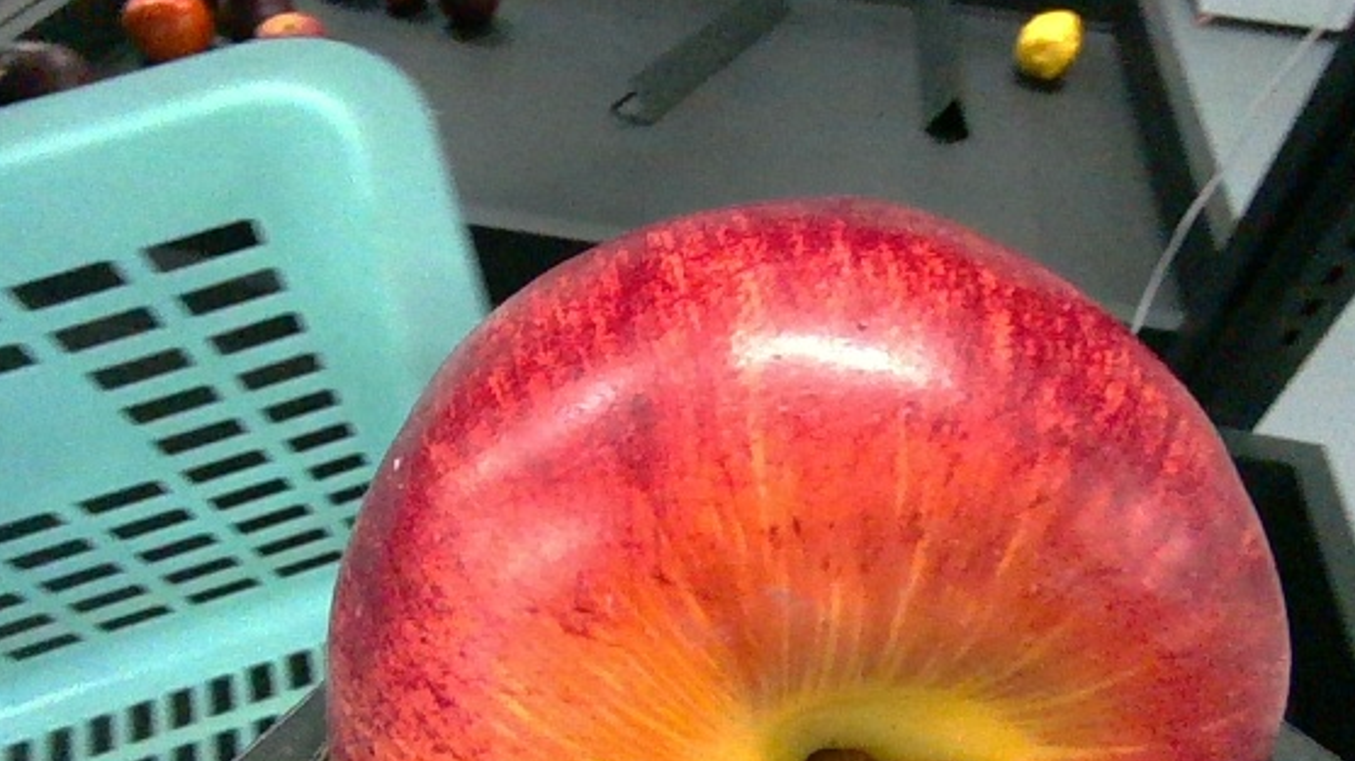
Prompt: How much is the distance from the apple near (816, 638) to the small yellow fruit near (1047, 42)? Reply in plain English.
Response: Approximately 119.4 centimeters.

Prompt: Before I do anything, I need to know how wide the small yellow fruit is. Reply in plain English.
Response: The small yellow fruit: about 7.4 centimeters.

